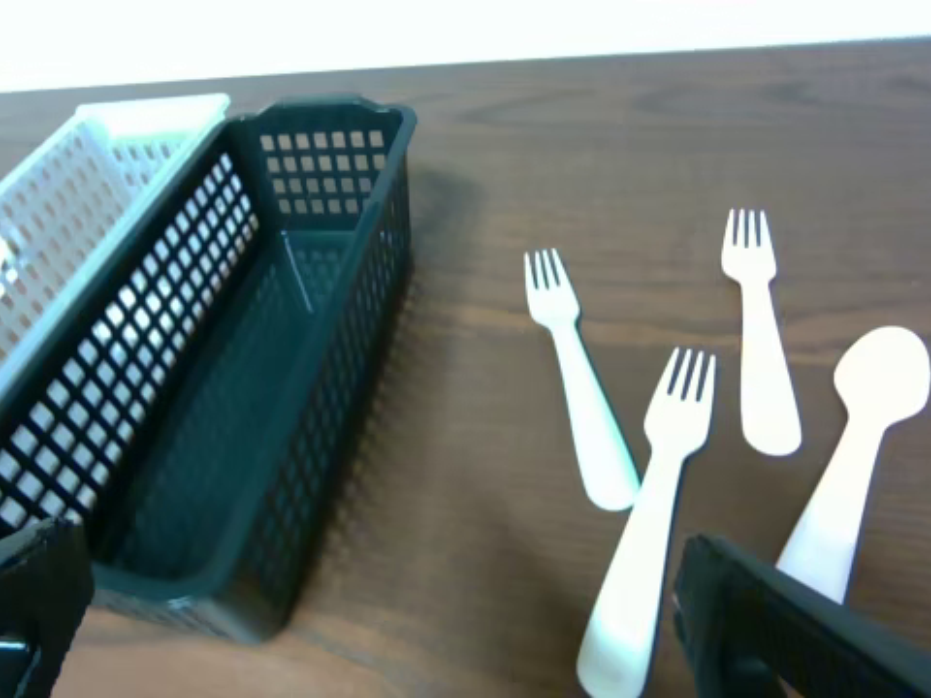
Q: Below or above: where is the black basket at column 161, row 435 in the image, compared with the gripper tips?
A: above
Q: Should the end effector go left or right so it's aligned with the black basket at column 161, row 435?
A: left
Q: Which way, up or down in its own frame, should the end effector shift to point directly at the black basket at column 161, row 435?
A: down
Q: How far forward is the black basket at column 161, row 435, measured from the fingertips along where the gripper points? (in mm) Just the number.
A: 211
